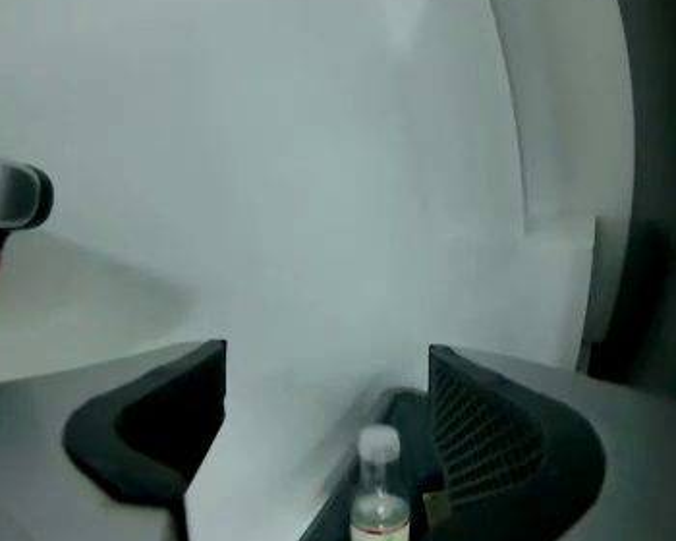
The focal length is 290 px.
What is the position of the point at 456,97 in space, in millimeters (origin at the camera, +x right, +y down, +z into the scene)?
(176, -242, 356)

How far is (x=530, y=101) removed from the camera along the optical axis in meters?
0.35

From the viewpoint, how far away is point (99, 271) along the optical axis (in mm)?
201

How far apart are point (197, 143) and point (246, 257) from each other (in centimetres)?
12.0

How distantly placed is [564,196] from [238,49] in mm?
514

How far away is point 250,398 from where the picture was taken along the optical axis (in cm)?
32.0

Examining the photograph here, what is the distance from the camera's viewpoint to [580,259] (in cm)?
35.8

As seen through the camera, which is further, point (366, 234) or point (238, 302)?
point (366, 234)

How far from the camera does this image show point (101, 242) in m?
0.20

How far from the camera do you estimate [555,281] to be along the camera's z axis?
0.40 meters

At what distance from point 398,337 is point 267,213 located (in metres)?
0.31

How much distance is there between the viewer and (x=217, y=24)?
20.3 cm

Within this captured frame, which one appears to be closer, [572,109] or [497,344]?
[572,109]

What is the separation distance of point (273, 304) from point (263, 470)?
0.23 metres

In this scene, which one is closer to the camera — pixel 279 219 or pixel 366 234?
pixel 279 219

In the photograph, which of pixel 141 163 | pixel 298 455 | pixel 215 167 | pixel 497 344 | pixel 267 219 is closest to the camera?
pixel 141 163

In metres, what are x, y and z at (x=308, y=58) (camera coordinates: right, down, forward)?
(-0.033, -0.242, 0.277)

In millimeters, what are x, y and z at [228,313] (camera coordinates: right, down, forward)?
(-108, 46, 285)

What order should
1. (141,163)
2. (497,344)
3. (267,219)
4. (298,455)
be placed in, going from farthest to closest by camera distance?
1. (497,344)
2. (298,455)
3. (267,219)
4. (141,163)

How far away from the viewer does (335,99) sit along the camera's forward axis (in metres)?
0.31

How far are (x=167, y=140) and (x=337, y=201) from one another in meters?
0.20

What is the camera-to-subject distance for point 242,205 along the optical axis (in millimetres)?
271

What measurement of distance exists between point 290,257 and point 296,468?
0.31 metres
